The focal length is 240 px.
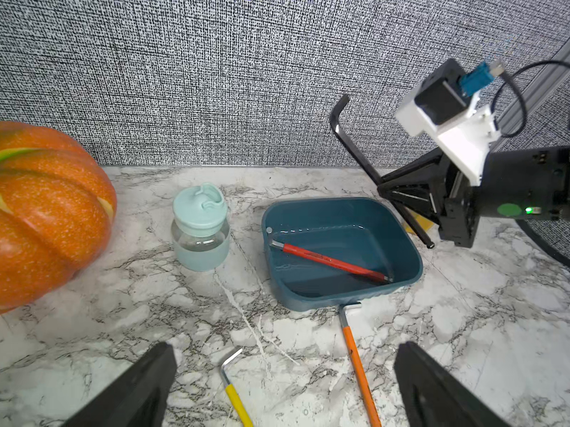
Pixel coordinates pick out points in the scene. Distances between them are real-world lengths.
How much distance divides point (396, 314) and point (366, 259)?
9.2cm

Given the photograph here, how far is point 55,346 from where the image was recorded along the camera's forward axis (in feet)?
0.856

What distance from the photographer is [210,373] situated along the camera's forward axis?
0.277 meters

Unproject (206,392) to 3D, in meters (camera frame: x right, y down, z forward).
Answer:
(-0.089, 0.189, 0.265)

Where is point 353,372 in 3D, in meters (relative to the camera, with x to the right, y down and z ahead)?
(0.089, 0.194, 0.310)

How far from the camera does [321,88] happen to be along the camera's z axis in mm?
488

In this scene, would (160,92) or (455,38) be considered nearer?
(160,92)

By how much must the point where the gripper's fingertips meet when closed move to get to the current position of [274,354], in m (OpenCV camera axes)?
(-0.012, 0.117, 0.209)

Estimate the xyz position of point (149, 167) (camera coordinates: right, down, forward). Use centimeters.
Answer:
(-26.3, -8.2, 45.9)

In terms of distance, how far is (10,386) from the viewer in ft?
0.769

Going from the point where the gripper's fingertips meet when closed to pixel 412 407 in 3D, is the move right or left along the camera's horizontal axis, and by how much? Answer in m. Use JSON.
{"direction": "right", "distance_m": 0.045}

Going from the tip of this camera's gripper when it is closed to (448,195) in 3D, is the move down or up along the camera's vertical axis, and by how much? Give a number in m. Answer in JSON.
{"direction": "up", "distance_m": 0.067}

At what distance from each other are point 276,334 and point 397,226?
0.250 metres

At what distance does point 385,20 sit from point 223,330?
0.550 metres

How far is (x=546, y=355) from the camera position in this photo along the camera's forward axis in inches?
15.21

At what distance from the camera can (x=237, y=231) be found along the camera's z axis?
1.337 feet

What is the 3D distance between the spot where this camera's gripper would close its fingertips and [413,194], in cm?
21.6

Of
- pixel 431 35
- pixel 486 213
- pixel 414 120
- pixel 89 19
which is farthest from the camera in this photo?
pixel 431 35

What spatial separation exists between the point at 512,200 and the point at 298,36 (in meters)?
0.389

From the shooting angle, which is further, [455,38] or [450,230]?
[455,38]

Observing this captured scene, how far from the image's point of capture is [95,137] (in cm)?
43.6

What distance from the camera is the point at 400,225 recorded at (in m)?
0.394

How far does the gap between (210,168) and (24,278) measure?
31.9cm

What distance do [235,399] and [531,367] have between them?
0.446 metres

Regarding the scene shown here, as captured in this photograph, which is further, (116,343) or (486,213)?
(116,343)

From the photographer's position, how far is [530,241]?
0.568 m

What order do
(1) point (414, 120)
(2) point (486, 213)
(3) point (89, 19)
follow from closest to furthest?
(1) point (414, 120), (2) point (486, 213), (3) point (89, 19)
